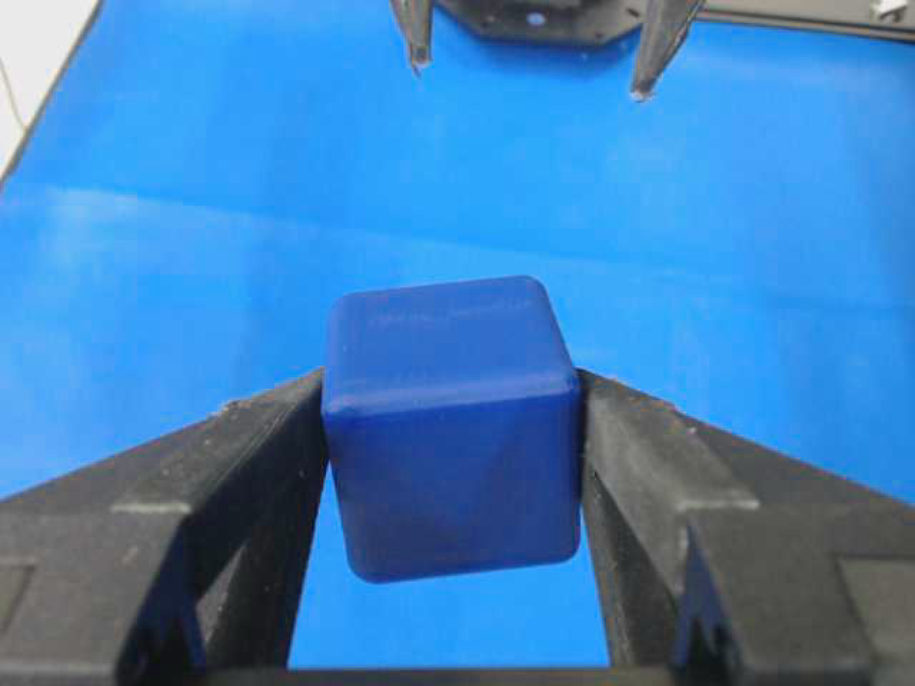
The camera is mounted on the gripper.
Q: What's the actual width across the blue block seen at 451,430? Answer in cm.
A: Around 3.7 centimetres across.
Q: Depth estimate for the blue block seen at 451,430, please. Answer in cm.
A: The blue block seen at 451,430 sits about 13.2 centimetres away.
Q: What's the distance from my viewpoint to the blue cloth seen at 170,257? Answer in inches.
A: Close to 20.3 inches.
